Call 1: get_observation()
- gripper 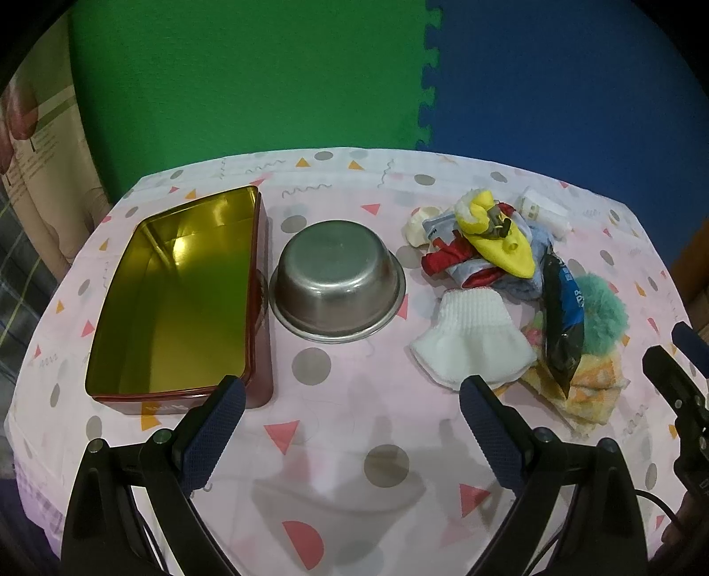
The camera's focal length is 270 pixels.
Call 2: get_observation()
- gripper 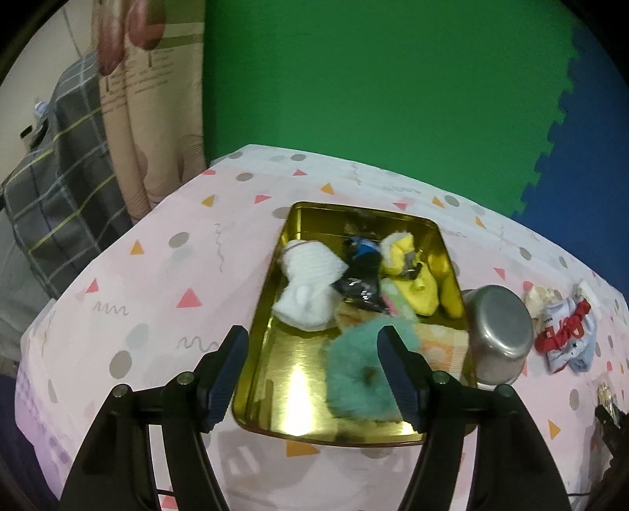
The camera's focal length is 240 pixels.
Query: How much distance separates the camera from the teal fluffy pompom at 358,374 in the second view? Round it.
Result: 6 inches
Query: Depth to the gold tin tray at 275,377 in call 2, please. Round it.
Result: 7 inches
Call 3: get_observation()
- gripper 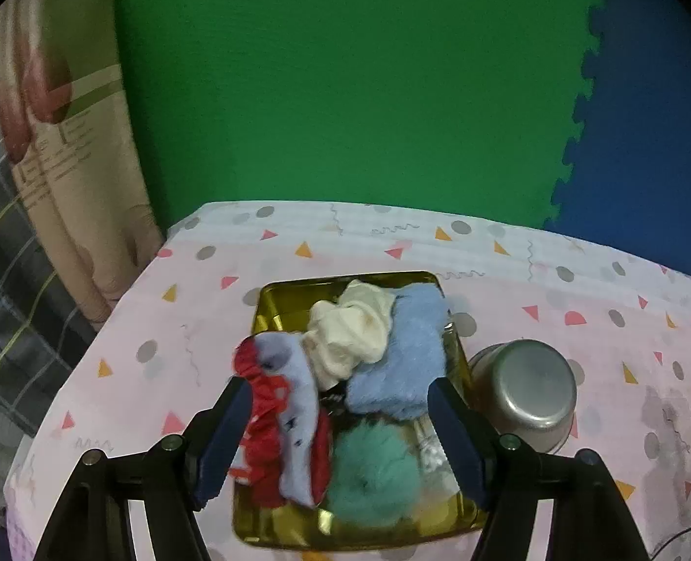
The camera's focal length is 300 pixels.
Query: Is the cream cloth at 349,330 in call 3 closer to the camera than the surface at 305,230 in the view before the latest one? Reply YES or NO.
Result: YES
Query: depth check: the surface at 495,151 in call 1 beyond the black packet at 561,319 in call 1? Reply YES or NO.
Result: YES
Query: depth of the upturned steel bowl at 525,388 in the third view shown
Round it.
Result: 8 inches
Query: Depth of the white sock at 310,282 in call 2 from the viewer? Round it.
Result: 8 inches
